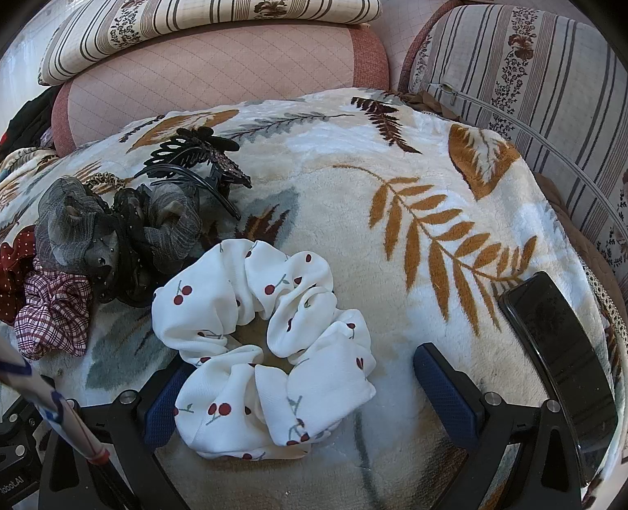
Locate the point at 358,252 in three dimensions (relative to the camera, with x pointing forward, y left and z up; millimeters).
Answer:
(141, -25, 1)

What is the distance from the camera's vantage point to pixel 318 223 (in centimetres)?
15.6

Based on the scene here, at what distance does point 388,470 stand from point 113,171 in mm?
337

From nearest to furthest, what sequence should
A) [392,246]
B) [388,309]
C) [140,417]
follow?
1. [140,417]
2. [388,309]
3. [392,246]

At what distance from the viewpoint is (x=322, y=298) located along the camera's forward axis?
8.7 cm

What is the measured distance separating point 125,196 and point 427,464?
0.19m

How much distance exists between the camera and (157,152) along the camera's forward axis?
0.15m

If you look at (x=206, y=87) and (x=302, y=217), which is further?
(x=206, y=87)

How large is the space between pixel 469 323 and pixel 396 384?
0.06 meters

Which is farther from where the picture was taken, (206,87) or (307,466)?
(206,87)

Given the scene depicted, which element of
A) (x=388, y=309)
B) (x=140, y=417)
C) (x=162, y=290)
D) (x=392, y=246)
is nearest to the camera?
(x=140, y=417)

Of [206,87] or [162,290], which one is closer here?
[162,290]

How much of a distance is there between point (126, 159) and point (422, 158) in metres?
0.33

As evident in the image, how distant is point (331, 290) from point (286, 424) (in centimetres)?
5.5

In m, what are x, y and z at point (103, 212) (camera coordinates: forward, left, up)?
(0.085, 0.097, 0.022)

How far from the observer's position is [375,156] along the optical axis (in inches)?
8.67

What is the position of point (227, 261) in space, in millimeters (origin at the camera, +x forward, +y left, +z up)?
(86, 31, -2)

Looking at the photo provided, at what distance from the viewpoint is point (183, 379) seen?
0.255 ft

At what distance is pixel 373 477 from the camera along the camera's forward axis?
6.5 cm

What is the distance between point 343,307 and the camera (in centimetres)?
11.8

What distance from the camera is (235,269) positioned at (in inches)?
3.44

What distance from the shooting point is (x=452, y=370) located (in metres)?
0.08

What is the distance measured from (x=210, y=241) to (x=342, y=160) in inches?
5.02
